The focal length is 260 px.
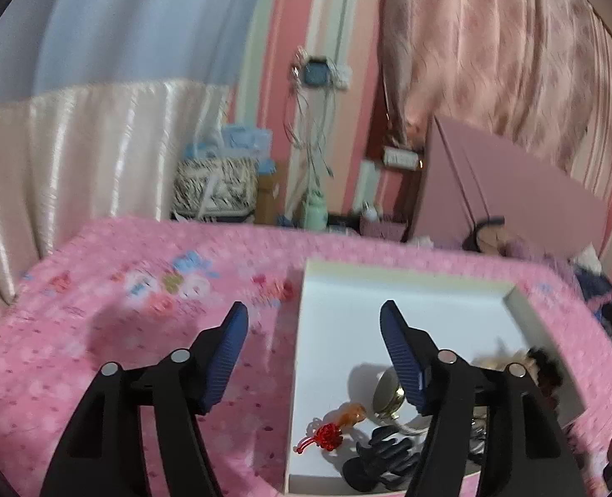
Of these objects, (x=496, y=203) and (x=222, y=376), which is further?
(x=496, y=203)

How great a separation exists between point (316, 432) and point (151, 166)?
1.649 ft

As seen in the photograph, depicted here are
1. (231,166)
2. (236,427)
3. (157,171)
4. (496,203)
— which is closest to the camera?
(236,427)

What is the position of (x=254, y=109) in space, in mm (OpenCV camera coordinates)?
(-203, -538, 888)

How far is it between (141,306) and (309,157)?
887mm

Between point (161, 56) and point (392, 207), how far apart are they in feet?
3.36

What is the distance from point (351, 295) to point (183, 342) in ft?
0.63

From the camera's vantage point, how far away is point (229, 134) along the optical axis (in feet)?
2.86

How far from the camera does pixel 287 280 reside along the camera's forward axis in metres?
0.31

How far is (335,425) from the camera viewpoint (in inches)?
6.15

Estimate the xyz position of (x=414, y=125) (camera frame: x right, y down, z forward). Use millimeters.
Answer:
(445, -506, 911)

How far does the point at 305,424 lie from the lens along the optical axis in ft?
0.54

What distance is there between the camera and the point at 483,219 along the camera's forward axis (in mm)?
951

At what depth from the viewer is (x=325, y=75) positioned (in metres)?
0.80

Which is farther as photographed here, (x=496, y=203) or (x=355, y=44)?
(x=496, y=203)

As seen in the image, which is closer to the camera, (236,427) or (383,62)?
(236,427)

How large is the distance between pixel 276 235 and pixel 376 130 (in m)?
0.76

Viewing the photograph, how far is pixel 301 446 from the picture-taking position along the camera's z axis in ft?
0.48

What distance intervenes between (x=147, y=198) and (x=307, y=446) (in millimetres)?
498

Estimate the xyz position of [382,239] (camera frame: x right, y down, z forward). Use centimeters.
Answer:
(31.2, -3.8, 103.6)

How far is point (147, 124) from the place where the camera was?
0.38 meters

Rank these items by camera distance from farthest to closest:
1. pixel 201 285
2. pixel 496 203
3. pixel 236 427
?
pixel 496 203, pixel 201 285, pixel 236 427

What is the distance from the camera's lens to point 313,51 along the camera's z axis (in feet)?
2.50
